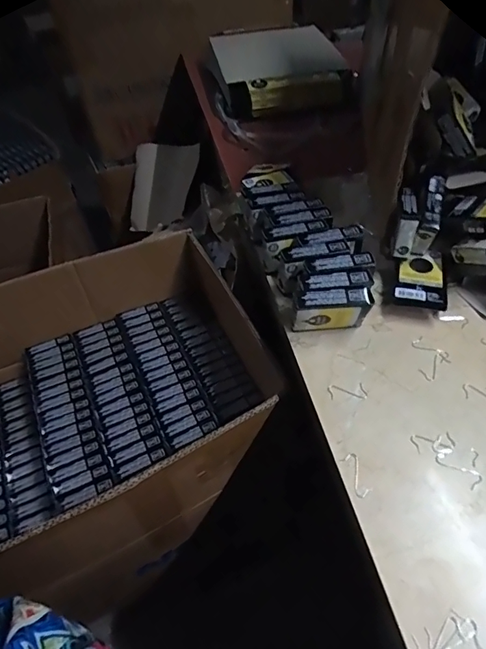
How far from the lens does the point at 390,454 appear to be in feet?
1.21

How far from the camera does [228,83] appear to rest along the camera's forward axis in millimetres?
815

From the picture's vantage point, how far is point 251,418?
448 mm

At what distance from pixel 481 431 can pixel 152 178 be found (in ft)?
3.63

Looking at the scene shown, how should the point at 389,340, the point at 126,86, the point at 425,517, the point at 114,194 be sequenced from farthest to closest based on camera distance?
the point at 114,194
the point at 126,86
the point at 389,340
the point at 425,517

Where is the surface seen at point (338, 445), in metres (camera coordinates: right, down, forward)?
(0.083, 0.104, 0.374)

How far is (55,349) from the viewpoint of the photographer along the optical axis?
68.7 centimetres

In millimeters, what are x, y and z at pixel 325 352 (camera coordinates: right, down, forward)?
(84, 28, 444)

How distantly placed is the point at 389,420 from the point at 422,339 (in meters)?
0.11

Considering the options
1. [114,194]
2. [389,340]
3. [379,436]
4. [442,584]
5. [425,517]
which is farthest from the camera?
[114,194]

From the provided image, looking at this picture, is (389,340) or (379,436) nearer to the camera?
(379,436)

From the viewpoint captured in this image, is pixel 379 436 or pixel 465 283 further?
pixel 465 283

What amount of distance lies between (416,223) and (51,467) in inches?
21.07

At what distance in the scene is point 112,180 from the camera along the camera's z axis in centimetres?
131.1

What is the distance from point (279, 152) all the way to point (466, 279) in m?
0.39

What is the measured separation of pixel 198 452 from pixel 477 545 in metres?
0.25

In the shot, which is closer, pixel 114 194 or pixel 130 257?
pixel 130 257

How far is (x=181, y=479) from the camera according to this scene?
1.492 ft

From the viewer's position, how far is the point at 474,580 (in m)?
0.30

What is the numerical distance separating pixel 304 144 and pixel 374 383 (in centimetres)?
48.5

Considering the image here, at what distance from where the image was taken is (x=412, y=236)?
465 millimetres

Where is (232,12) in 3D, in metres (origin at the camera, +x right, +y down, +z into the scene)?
(-0.024, -0.757, 1.051)

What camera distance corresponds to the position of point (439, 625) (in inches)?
11.31
